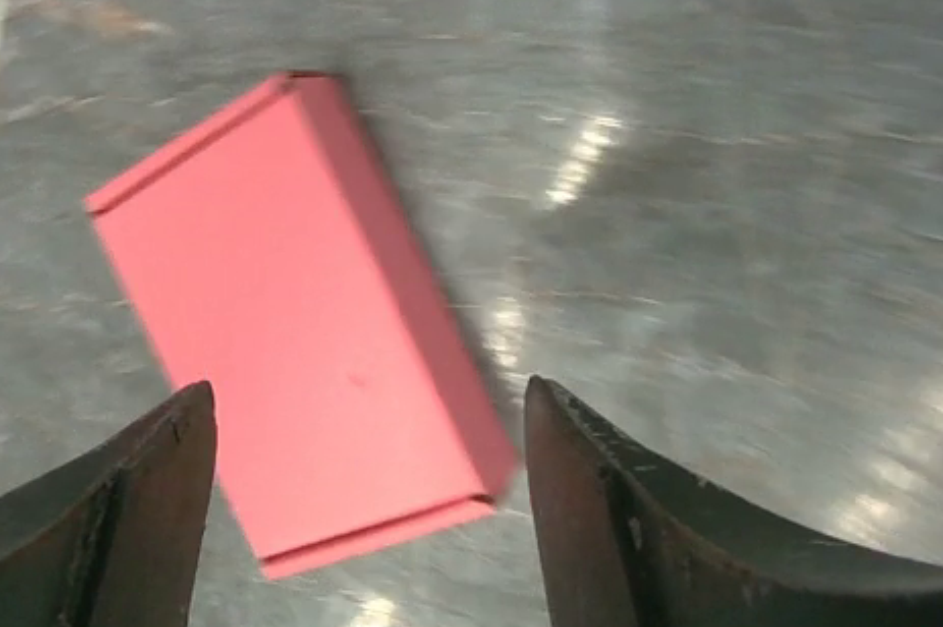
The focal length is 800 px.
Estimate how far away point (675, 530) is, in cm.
8.2
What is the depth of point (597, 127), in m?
0.202
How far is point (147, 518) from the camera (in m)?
0.107
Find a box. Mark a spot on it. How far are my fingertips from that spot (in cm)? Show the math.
Where the fingertips would meet: pixel (366, 405), depth ≈ 14.9 cm
Box: pixel (265, 249), depth ≈ 21.9 cm
Ahead = object depth - fingertip depth = 21.9 - 14.9 = 7.0 cm
Right of the fingertips ≈ -2.9 cm
Down from the fingertips ≈ -3.4 cm
Distance = √(ahead² + right² + down²) = √(7.0² + (-2.9)² + (-3.4)²) = 8.3 cm
